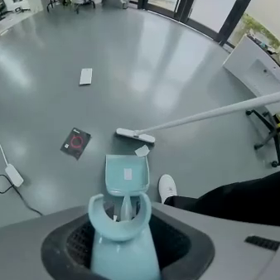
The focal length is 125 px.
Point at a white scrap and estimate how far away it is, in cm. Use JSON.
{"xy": [141, 151], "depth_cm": 79.3}
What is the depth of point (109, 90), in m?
0.938
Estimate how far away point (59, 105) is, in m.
0.862
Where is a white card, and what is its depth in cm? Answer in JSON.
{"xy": [84, 78], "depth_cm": 96.2}
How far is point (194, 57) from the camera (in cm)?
123.5
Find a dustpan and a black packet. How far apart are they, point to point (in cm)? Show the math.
Dustpan: at (127, 175), depth ≈ 73.1 cm
Black packet: at (76, 142), depth ≈ 77.9 cm
Offset in the image plane ≈ 38.3 cm
Depth offset = 77.9 - 73.1 = 4.8 cm
Straight-line distance = √(offset in the image plane² + depth offset²) = √(38.3² + 4.8²) = 38.6 cm
